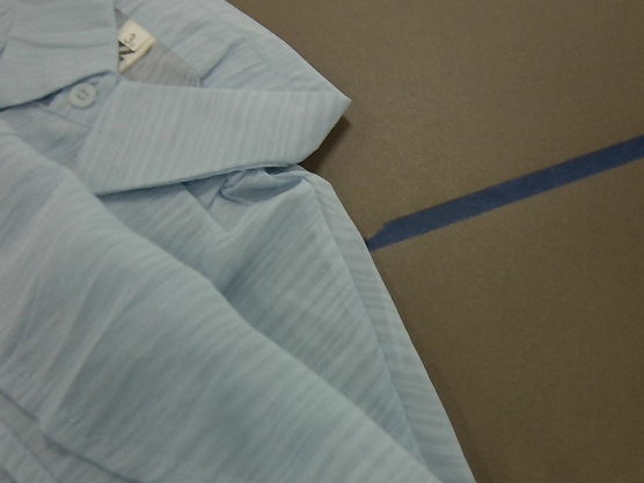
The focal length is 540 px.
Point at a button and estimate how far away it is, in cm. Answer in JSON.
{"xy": [83, 93], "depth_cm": 24.5}
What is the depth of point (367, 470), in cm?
15.1
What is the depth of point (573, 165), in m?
0.214
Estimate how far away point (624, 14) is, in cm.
25.1
